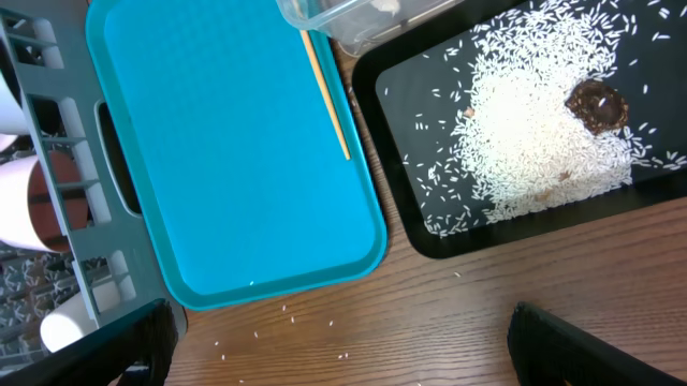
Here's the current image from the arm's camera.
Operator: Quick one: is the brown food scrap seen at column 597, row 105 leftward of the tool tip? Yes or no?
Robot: No.
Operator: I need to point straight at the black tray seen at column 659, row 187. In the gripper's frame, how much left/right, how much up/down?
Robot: 23.6 centimetres to the right; 3.2 centimetres down.
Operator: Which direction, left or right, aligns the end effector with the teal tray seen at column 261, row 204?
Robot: Left.
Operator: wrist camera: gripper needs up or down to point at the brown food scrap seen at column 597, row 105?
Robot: Up.
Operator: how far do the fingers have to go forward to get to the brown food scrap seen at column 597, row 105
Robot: 18.9 centimetres.
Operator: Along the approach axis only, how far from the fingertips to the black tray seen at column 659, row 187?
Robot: 16.4 centimetres.
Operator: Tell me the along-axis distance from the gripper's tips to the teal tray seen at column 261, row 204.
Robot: 28.0 centimetres.
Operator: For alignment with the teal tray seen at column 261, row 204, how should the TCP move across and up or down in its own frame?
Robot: 9.1 centimetres to the left; 10.5 centimetres down.
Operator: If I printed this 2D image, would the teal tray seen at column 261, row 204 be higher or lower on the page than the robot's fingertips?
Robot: Higher.
